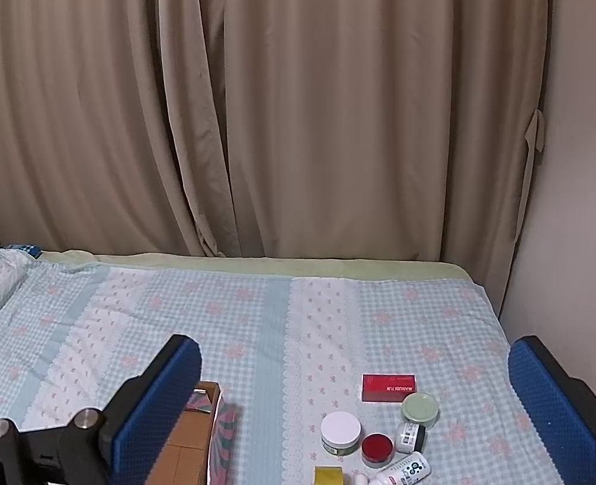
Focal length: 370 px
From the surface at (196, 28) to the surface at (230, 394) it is 86.8 centimeters.
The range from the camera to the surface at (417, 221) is 102.7 centimeters.
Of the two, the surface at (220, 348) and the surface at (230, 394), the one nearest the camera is the surface at (230, 394).
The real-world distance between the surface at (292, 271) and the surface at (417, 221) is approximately 39.2 centimeters.
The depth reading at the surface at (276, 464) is 55.1 centimeters.
